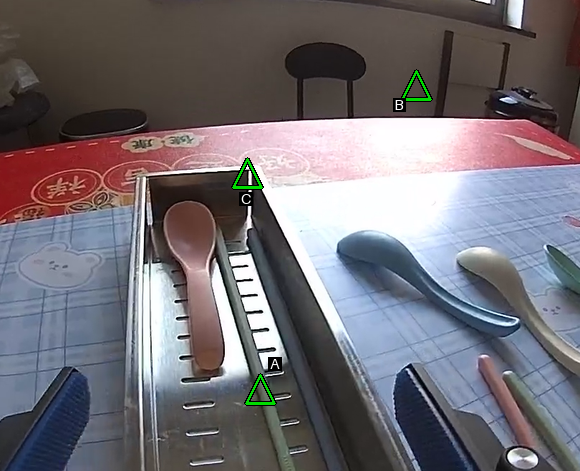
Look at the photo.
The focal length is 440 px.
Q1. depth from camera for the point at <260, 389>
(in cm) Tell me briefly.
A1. Around 20.3 cm.

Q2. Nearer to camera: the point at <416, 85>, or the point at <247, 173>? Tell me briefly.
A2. Closer: the point at <247, 173>

